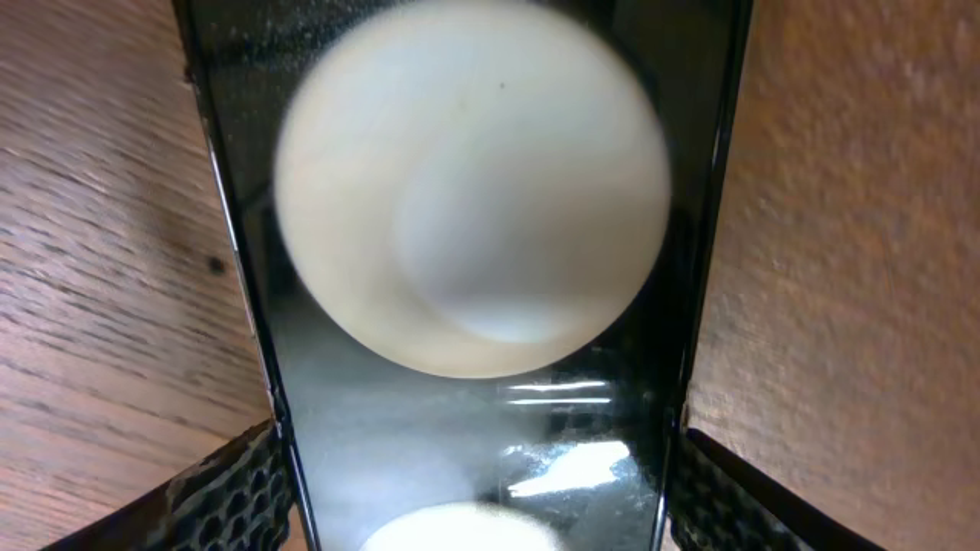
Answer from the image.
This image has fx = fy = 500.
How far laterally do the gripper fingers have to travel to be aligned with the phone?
Left: 1.4 cm
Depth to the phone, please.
~8.9 cm
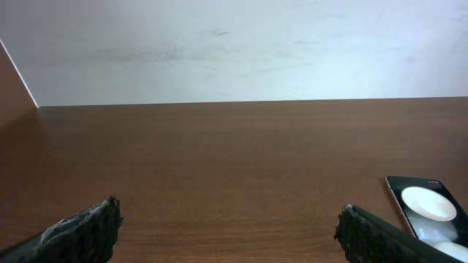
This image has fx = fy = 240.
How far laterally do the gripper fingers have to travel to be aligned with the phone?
Right: 24.5 cm
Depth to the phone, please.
~28.9 cm
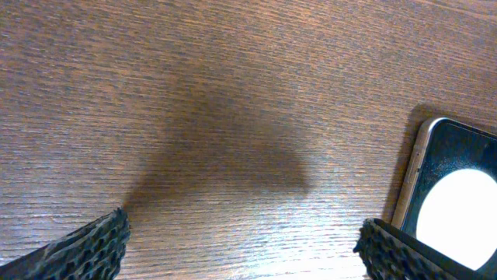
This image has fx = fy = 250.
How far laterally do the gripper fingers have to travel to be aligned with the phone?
Right: 10.4 cm
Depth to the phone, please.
~13.0 cm
